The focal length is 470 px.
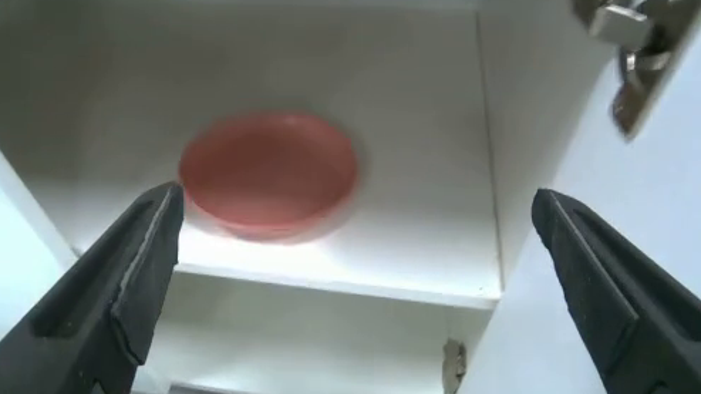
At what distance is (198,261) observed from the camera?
1.322 ft

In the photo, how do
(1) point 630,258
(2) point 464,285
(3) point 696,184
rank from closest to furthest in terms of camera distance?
(1) point 630,258 → (3) point 696,184 → (2) point 464,285

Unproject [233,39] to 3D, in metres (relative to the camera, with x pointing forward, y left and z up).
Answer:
(0.673, 0.170, 0.229)

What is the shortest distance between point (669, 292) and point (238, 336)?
639 mm

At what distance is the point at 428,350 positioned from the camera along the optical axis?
0.623 m

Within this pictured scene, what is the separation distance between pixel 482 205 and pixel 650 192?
26.0 cm

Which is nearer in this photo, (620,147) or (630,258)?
(630,258)

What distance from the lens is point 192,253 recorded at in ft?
1.336

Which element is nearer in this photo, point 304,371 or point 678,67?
point 678,67

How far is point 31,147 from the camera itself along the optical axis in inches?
20.68

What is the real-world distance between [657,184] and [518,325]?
0.200m

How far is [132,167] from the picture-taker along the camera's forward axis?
1.657 feet

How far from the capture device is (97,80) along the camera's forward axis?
24.24 inches

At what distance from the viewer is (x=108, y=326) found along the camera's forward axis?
79 millimetres

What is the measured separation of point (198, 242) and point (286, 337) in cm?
28.6

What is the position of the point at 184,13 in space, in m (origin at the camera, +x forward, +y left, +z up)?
(0.729, 0.264, 0.290)

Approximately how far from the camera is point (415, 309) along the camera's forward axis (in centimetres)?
66.9

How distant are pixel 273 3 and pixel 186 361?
0.555m

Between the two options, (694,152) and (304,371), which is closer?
(694,152)

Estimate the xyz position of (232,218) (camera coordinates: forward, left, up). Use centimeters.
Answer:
(42.3, 10.9, -2.0)

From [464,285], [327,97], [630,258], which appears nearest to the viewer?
[630,258]

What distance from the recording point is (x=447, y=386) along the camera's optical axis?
550 mm

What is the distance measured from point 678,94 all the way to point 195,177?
0.403 metres
